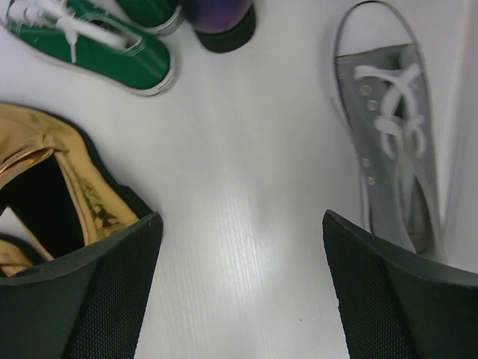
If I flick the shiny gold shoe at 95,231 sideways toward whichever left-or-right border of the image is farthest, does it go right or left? right
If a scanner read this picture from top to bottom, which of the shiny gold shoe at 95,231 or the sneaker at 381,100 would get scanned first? the sneaker
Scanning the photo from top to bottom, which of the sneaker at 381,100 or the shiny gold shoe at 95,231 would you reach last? the shiny gold shoe
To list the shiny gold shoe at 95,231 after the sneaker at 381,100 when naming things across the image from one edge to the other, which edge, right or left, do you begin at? right
